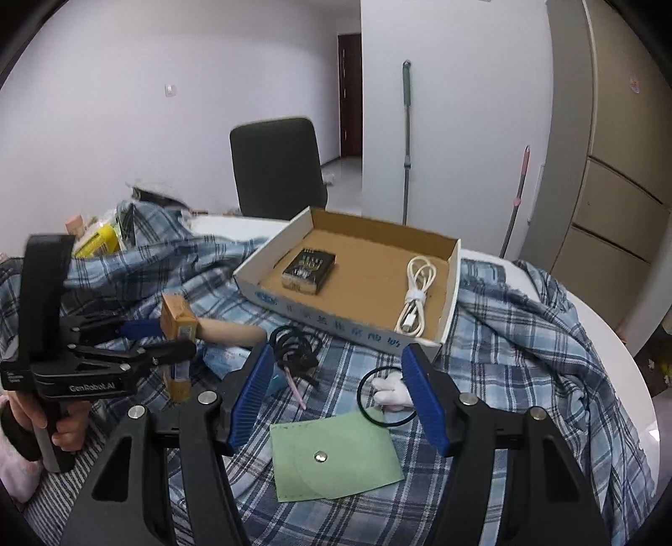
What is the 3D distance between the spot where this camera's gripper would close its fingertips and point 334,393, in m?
0.11

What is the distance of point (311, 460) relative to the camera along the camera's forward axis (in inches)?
6.42

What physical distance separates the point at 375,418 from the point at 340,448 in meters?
0.04

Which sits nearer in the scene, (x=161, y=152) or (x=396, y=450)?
(x=396, y=450)

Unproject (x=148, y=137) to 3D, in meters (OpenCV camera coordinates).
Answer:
(-1.220, -0.934, 1.157)

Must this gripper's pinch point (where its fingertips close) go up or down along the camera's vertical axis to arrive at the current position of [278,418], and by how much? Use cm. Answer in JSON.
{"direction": "down", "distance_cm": 8.2}

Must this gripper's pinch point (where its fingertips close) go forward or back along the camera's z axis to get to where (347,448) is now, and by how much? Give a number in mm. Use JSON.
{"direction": "forward", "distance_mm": 41}

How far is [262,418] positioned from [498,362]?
0.24 meters

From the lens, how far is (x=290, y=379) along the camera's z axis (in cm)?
22.2

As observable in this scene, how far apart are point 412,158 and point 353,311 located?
1150mm

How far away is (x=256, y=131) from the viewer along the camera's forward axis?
852 mm

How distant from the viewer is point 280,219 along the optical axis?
1163 millimetres

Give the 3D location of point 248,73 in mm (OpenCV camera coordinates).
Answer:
(-783, -1887, 1686)

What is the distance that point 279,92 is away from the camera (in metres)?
2.16

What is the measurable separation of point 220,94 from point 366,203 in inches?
61.05

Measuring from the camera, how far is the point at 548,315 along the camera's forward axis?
221 mm

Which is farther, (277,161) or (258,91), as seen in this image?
(258,91)

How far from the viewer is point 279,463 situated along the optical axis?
0.530ft

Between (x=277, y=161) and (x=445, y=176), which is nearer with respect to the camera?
(x=277, y=161)

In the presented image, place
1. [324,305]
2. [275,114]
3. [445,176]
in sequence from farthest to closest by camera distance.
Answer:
[275,114]
[445,176]
[324,305]

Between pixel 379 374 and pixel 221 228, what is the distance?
41.8cm

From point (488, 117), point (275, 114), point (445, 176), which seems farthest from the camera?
point (275, 114)

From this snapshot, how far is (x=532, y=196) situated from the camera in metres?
0.97

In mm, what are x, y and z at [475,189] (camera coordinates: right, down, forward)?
(709, -461, 1105)

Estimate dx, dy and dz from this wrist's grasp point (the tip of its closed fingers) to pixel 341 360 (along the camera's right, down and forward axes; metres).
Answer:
(0.005, 0.041, 0.116)

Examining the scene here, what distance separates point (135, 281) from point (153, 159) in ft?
5.17

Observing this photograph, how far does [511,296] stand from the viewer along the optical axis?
0.27 metres
